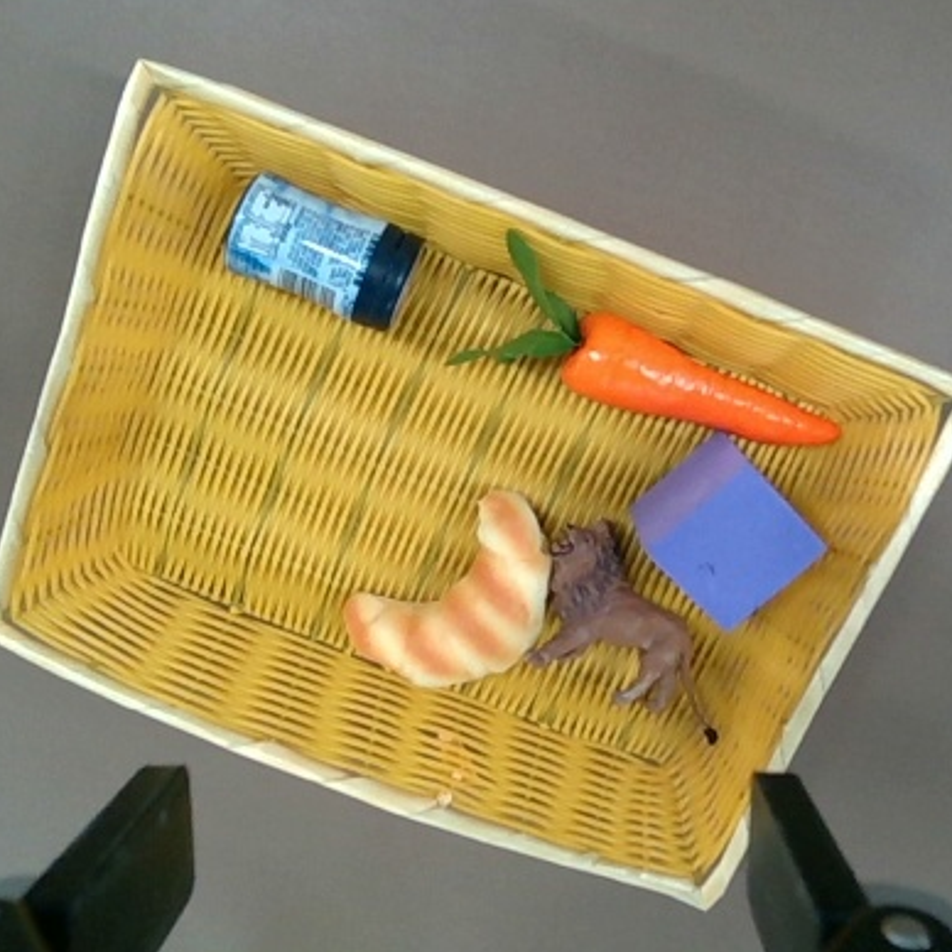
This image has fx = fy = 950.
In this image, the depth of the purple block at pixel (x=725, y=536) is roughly 43.5 cm.
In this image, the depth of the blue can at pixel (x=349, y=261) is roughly 41.2 cm.
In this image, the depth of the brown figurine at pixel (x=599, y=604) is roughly 47.5 cm.
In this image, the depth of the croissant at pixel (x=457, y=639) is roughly 47.2 cm.
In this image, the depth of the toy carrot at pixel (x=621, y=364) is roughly 44.1 cm.
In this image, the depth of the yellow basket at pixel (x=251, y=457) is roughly 48.5 cm.
